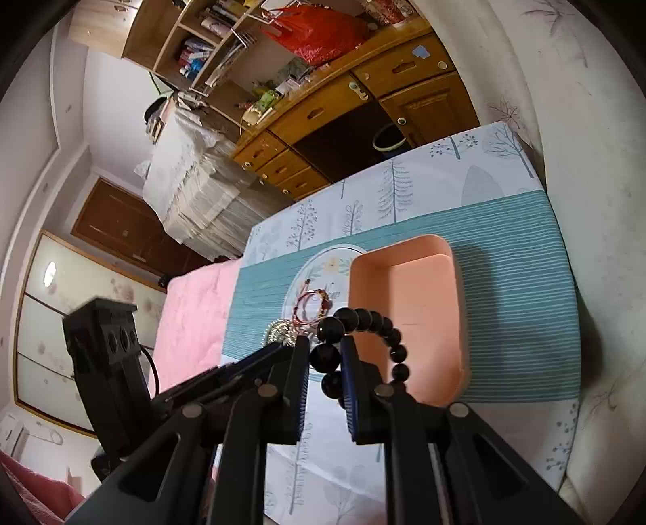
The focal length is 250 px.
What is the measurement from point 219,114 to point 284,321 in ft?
4.614

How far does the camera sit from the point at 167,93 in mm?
1030

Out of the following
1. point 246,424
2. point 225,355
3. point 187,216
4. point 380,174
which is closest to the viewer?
point 246,424

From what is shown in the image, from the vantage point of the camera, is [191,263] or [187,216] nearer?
[187,216]

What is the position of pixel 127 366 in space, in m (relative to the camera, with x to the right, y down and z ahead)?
(-0.129, 0.058, 0.116)

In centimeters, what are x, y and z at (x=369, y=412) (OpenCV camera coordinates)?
(1.5, 4.4, 7.1)

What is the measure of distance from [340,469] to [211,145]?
1.589m

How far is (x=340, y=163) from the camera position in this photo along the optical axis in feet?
4.276

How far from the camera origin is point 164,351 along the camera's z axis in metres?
1.490

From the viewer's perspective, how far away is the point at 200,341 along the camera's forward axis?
3.300 ft

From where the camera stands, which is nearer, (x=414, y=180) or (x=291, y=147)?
(x=414, y=180)

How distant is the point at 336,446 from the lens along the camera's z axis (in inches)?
10.49

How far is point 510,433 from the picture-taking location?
146mm

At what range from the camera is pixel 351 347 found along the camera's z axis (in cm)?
11.2

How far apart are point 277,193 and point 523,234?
1.492 meters

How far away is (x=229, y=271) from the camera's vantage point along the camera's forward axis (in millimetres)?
1015

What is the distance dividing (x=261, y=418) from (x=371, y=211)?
363 millimetres
